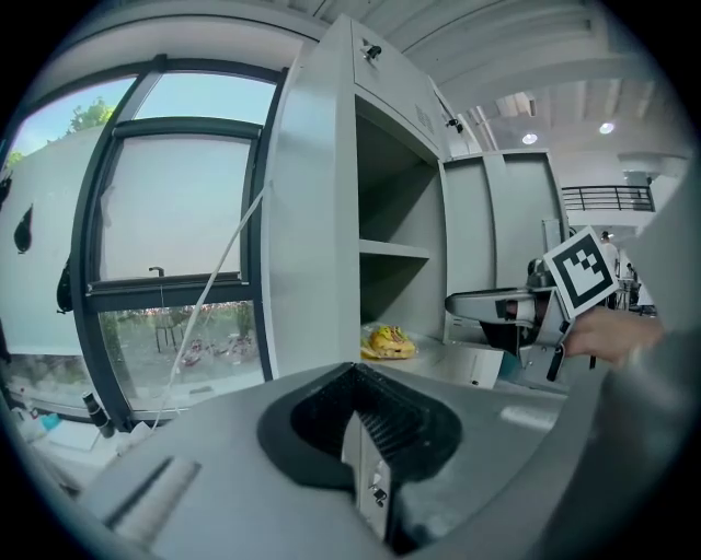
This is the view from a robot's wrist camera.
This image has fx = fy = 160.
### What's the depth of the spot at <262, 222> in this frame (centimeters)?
67.1 cm

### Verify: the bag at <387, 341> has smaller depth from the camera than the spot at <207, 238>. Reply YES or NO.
YES

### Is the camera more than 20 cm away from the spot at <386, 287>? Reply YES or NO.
YES

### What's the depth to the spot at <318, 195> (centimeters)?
17.9 cm

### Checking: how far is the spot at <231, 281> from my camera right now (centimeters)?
65.0 cm

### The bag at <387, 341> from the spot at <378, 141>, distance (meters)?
0.385 m

